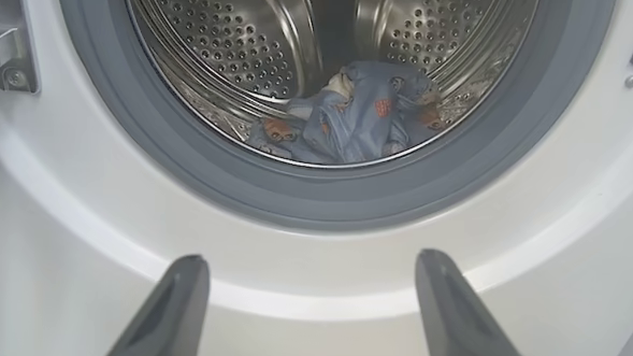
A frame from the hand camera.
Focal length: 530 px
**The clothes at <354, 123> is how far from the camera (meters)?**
It's 0.523 m away.

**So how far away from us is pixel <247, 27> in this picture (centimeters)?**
Somewhere near 58.7 cm.

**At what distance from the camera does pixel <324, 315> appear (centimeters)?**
Maybe 43.6 cm.

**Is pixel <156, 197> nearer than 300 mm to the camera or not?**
no

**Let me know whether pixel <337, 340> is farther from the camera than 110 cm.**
no

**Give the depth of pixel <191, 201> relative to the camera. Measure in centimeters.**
Its depth is about 40.6 cm.

